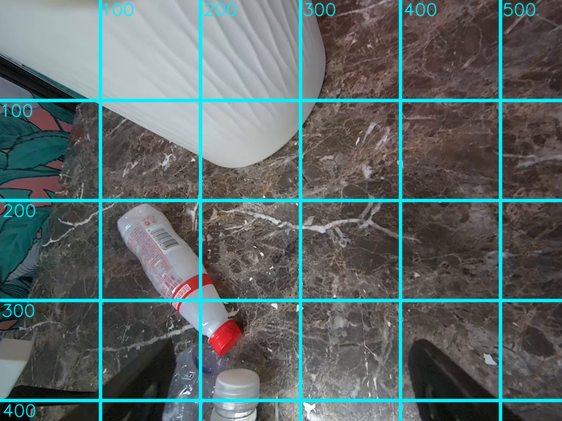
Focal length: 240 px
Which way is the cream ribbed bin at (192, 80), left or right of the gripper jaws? left
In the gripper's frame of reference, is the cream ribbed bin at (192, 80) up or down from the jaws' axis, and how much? 9.4 cm up
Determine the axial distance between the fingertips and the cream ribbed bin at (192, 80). 13.9 cm
